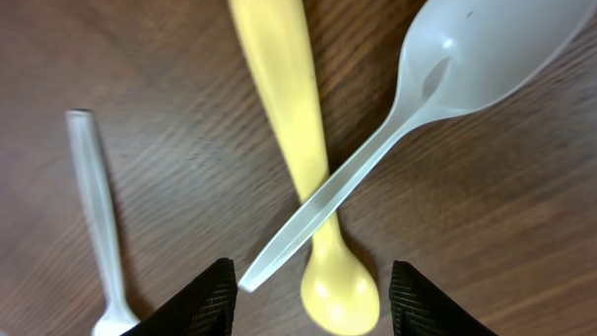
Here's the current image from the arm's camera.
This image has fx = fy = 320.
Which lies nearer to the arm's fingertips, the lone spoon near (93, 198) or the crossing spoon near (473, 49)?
the crossing spoon

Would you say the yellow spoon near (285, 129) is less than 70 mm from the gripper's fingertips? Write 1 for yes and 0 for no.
1

